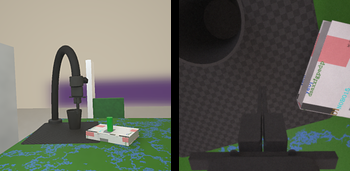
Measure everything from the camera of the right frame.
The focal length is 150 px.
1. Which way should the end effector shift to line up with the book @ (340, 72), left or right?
right
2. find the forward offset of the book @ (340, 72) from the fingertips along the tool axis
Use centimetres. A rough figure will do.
7cm
